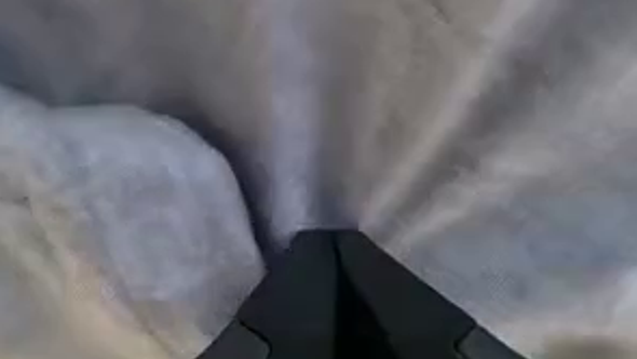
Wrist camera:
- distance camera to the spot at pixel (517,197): 10.5 centimetres
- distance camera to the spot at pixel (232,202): 11.1 centimetres
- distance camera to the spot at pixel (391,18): 9.7 centimetres
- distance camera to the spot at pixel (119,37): 10.5 centimetres
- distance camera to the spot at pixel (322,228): 11.0 centimetres
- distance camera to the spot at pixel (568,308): 11.1 centimetres
